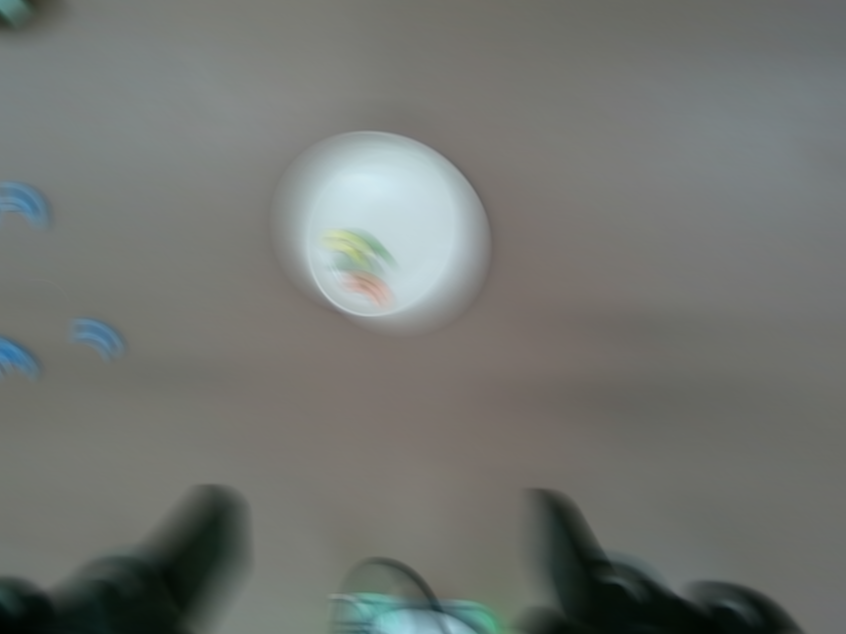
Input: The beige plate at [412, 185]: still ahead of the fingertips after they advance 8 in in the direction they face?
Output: yes
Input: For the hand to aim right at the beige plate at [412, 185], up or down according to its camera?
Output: up
